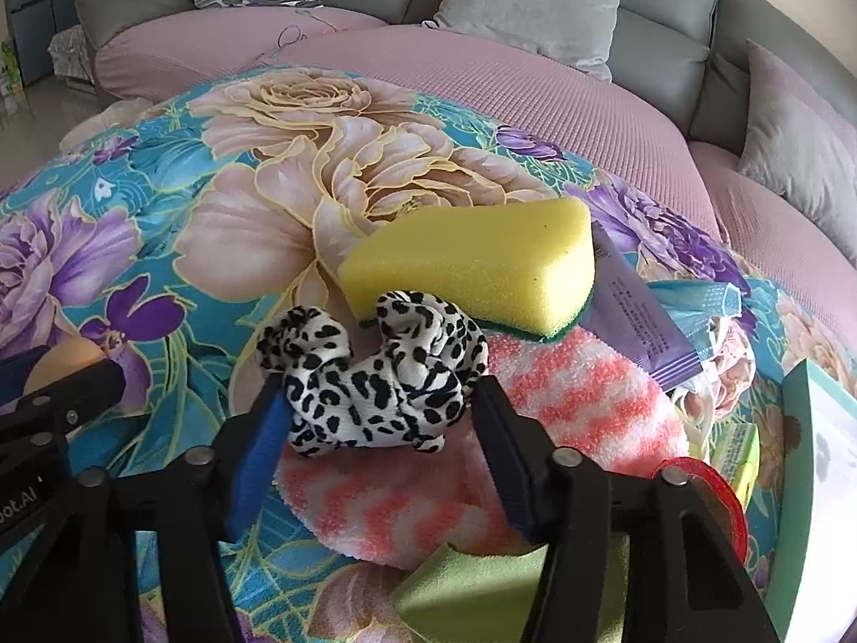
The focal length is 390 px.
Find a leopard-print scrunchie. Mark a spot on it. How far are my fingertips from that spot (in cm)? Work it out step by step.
Where the fingertips would meet: pixel (382, 386), depth ≈ 12.9 cm
Leopard-print scrunchie: pixel (372, 383), depth ≈ 10.2 cm
Ahead = object depth - fingertip depth = 10.2 - 12.9 = -2.7 cm
Right of the fingertips ≈ -0.3 cm
Down from the fingertips ≈ -0.8 cm
Total distance = √(ahead² + right² + down²) = √((-2.7)² + (-0.3)² + (-0.8)²) = 2.8 cm
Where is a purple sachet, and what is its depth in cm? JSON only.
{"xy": [636, 327], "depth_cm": 13.0}
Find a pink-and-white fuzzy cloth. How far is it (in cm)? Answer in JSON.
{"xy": [573, 402], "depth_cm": 12.1}
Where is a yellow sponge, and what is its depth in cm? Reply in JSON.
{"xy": [473, 270], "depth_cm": 12.2}
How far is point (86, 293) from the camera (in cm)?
17.0
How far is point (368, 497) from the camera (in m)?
0.10
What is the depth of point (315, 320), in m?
0.12
